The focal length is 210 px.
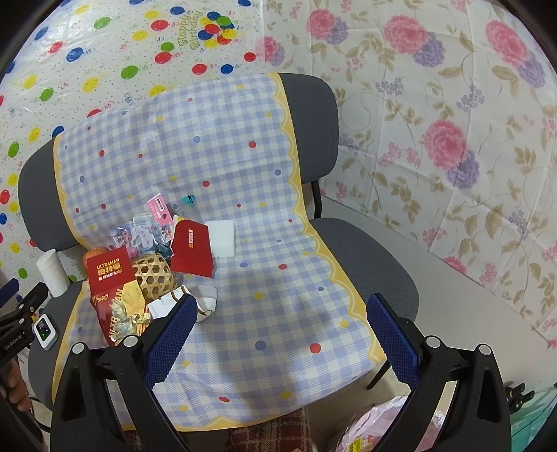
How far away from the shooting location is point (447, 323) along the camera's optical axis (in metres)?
0.474

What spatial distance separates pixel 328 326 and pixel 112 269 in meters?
0.333

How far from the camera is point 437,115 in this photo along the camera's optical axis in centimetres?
31.1

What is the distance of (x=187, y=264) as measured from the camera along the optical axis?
337 mm

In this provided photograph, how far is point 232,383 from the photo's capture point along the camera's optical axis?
8.65 inches

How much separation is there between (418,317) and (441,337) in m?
0.120

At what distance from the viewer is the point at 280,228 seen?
0.490 meters

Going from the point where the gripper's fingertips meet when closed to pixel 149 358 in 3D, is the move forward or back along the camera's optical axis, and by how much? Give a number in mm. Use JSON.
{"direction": "back", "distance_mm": 70}

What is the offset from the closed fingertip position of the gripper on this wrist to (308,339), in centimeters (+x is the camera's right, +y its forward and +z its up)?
(3.7, 13.9, -10.4)

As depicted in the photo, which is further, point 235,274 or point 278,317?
point 235,274

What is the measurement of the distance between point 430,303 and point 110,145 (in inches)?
36.15

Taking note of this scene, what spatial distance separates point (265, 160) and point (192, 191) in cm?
17.1

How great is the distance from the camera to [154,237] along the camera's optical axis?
37.5 centimetres

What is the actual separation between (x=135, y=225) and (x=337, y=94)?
0.593m

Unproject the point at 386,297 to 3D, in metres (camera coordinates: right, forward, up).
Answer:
(0.173, 0.313, -0.099)

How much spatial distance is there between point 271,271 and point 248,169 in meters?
0.223

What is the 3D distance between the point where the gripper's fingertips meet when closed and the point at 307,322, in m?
0.187

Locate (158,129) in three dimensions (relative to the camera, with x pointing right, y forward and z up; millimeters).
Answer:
(-254, 351, 223)

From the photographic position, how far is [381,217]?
55.9 cm

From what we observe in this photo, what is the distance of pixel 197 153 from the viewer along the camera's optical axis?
39.5 centimetres

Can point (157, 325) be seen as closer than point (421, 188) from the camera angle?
Yes

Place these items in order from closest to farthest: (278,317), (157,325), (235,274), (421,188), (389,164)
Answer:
(157,325)
(278,317)
(235,274)
(421,188)
(389,164)

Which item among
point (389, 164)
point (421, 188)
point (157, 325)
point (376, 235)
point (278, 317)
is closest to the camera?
point (157, 325)

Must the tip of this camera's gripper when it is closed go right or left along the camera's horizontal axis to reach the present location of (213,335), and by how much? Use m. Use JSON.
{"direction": "left", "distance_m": 0.096}

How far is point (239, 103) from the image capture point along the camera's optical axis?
1.265 feet

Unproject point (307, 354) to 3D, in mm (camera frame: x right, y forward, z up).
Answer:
(35, 252, -154)

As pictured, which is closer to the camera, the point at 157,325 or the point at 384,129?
the point at 157,325
